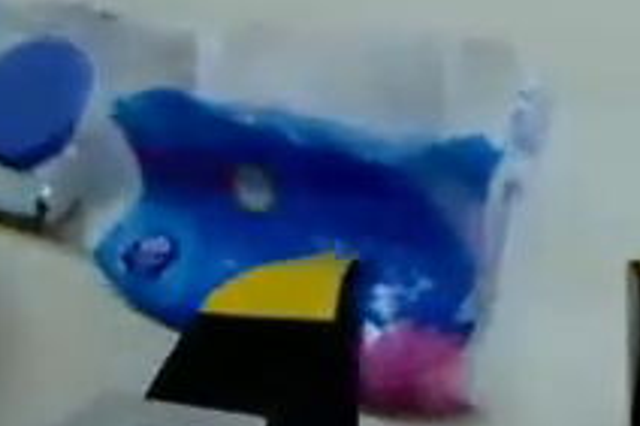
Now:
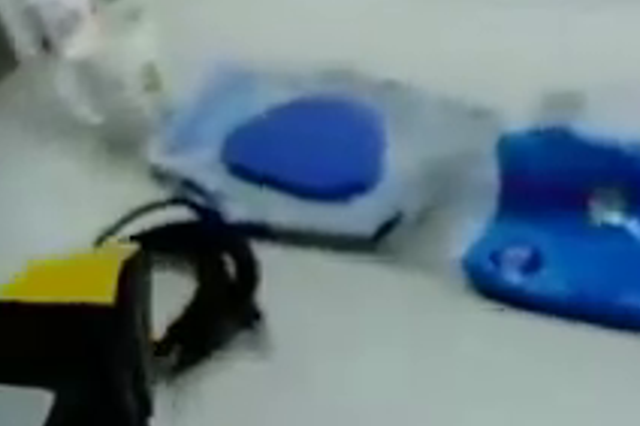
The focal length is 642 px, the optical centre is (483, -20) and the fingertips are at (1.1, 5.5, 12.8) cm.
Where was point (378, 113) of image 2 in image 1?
[88, 58]
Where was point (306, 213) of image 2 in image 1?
out of view
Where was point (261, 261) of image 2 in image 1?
out of view
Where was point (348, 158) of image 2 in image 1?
[44, 117]
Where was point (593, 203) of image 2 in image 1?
[238, 185]
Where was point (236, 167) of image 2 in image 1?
out of view
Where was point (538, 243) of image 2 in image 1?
[178, 234]
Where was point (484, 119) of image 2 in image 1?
[178, 60]
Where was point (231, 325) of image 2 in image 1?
out of view
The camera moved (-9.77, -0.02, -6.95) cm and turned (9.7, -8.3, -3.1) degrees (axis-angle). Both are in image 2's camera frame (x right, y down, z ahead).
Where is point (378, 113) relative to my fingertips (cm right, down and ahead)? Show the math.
Match in image 1: (88, 58)
Lens distortion: too large to triangulate
Depth by eye ≈ 35.2 cm
Right of the camera ≈ -5.9 cm
Down from the camera ≈ 7.4 cm
From the fingertips = (right, down, depth) − fingertips = (-5.9, 7.4, 35.2) − (1.1, 5.5, 12.8) = (-7.0, 1.9, 22.4) cm
Is that point where the fingertips would close? no
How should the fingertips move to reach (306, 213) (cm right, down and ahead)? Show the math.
Match in image 1: out of view, so can't triangulate
Depth by eye ≈ 29.3 cm
Right of the camera ≈ -8.7 cm
Down from the camera ≈ 11.4 cm
From the fingertips = (right, down, depth) − fingertips = (-8.7, 11.4, 29.3) − (1.1, 5.5, 12.8) = (-9.8, 5.9, 16.5) cm
Is that point where the fingertips would close? no
